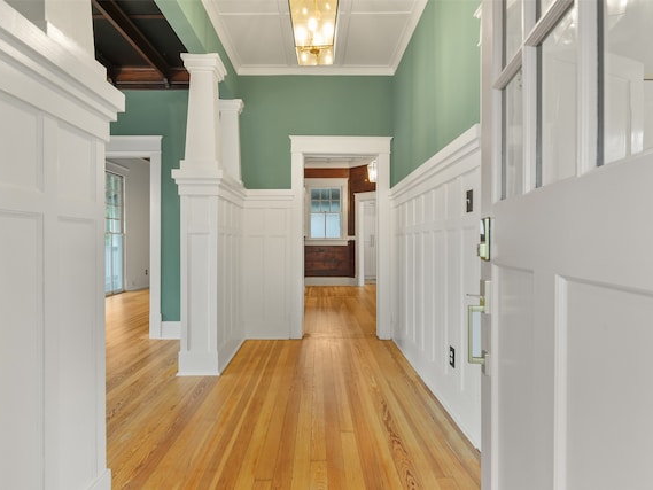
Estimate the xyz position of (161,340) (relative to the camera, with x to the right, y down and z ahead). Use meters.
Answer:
(-1.68, 0.97, 4.07)

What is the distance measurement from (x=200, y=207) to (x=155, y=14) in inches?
64.3

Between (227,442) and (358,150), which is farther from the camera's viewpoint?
(358,150)

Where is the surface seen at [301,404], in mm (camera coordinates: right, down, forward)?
(-152, 949, 2416)

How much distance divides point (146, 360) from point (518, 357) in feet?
10.6

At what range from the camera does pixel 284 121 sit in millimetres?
4176

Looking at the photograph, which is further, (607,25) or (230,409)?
(230,409)

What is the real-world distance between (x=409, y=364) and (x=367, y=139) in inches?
89.4

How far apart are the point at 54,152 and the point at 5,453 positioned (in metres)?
0.77

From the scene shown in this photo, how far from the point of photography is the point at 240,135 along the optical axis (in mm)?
4143

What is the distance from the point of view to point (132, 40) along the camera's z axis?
3.44 m

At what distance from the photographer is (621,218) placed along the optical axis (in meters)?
0.47

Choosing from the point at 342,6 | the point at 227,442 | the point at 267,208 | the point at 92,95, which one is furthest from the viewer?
the point at 267,208

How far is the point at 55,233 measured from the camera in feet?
3.66

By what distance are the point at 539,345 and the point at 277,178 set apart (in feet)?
12.1

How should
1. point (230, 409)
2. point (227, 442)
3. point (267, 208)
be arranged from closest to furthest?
point (227, 442) → point (230, 409) → point (267, 208)

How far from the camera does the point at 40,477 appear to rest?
1065 mm

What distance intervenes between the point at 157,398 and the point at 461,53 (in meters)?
2.69

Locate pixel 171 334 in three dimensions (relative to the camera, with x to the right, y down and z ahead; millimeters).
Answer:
(-1609, 928, 4168)

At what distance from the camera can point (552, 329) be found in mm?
650

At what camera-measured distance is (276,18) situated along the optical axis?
325 cm

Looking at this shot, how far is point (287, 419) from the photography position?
2209mm

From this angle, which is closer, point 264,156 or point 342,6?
point 342,6
